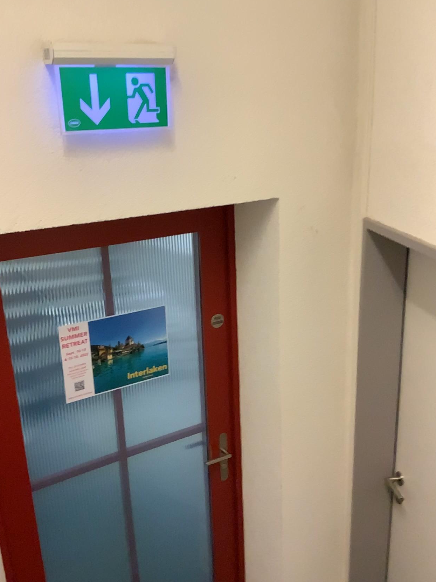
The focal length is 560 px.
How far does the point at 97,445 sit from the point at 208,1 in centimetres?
159

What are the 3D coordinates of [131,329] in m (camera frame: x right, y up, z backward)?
(-0.32, -0.15, -2.09)

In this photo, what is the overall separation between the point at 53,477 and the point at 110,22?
1561mm

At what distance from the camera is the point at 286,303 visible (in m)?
2.01

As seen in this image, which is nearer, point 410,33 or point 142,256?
point 410,33

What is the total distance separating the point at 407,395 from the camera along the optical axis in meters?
2.03

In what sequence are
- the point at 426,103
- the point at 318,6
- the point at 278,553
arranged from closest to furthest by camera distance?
1. the point at 426,103
2. the point at 318,6
3. the point at 278,553

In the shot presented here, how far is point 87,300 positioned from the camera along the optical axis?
2040 mm

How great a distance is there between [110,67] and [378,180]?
91 cm

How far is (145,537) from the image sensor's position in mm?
2433

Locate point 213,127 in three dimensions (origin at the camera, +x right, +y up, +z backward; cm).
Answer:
(-1, 49, -169)

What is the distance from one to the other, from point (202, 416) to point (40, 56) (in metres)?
1.56

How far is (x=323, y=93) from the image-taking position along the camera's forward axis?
188 cm

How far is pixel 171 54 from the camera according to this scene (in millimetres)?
1539

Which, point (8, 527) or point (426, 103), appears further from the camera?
point (8, 527)

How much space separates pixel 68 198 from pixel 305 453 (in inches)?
54.1

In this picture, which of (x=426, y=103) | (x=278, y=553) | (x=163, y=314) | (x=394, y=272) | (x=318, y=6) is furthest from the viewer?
(x=278, y=553)

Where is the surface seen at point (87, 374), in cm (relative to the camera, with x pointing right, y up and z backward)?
(-48, -31, -204)

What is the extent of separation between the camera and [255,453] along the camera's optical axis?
2.38 m

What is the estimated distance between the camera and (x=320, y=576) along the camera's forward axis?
96.5 inches

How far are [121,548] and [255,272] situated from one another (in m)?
1.30

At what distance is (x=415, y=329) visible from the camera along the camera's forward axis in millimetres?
1967

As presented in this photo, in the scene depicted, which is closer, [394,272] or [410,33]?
[410,33]
